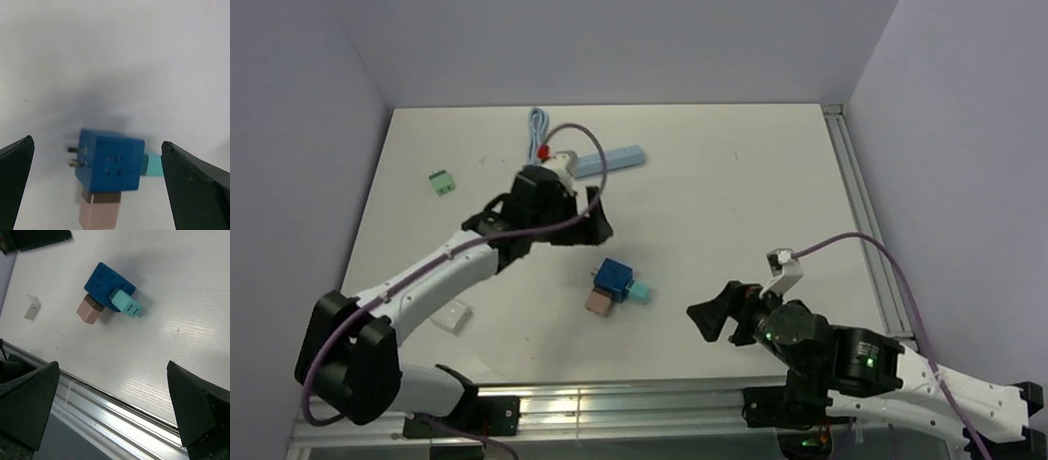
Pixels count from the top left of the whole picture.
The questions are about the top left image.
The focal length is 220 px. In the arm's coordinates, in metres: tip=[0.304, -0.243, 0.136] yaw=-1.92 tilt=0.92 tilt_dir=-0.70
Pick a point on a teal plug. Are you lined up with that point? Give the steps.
Teal plug: at (153, 165)
Going straight down, the gripper lands at: (59, 128)
Error right in the picture ≈ 0.101 m
Error up in the picture ≈ -0.042 m
Picture right, in the arm's axes = (cos(yaw), sin(yaw)) = (cos(-1.92), sin(-1.92)) = (-0.342, -0.940)
Picture up, in the arm's axes = (-sin(yaw), cos(yaw)) = (0.940, -0.342)
Move = error right · picture right + error up · picture up = 0.101 · (-0.342, -0.940) + (-0.042) · (0.940, -0.342) = (-0.074, -0.081) m
Target = tip + move = (0.304, -0.243) + (-0.074, -0.081) = (0.230, -0.324) m
Length of the move = √((-0.074)² + (-0.081)²) = 0.110 m
Lined up (within 0.02 m)? 0.110 ≥ 0.02, so no
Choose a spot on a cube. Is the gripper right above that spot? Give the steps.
Cube: at (111, 160)
Going straight down, the gripper lands at: (59, 128)
Error right in the picture ≈ 0.043 m
Error up in the picture ≈ -0.029 m
Picture right, in the arm's axes = (cos(yaw), sin(yaw)) = (cos(-1.92), sin(-1.92)) = (-0.342, -0.940)
Picture up, in the arm's axes = (-sin(yaw), cos(yaw)) = (0.940, -0.342)
Move = error right · picture right + error up · picture up = 0.043 · (-0.342, -0.940) + (-0.029) · (0.940, -0.342) = (-0.042, -0.031) m
Target = tip + move = (0.304, -0.243) + (-0.042, -0.031) = (0.262, -0.274) m
Length of the move = √((-0.042)² + (-0.031)²) = 0.052 m
Lined up (within 0.02 m)? 0.052 ≥ 0.02, so no
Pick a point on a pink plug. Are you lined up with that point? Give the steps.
Pink plug: at (99, 212)
Going straight down, the gripper lands at: (59, 128)
Error right in the picture ≈ 0.034 m
Error up in the picture ≈ -0.089 m
Picture right, in the arm's axes = (cos(yaw), sin(yaw)) = (cos(-1.92), sin(-1.92)) = (-0.342, -0.940)
Picture up, in the arm's axes = (-sin(yaw), cos(yaw)) = (0.940, -0.342)
Move = error right · picture right + error up · picture up = 0.034 · (-0.342, -0.940) + (-0.089) · (0.940, -0.342) = (-0.095, -0.002) m
Target = tip + move = (0.304, -0.243) + (-0.095, -0.002) = (0.209, -0.245) m
Length of the move = √((-0.095)² + (-0.002)²) = 0.095 m
Lined up (within 0.02 m)? 0.095 ≥ 0.02, so no
